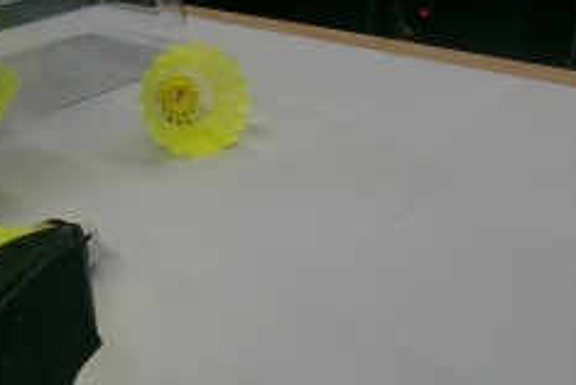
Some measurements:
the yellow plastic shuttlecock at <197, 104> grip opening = 6.1 cm
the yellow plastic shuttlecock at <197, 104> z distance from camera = 32.7 cm
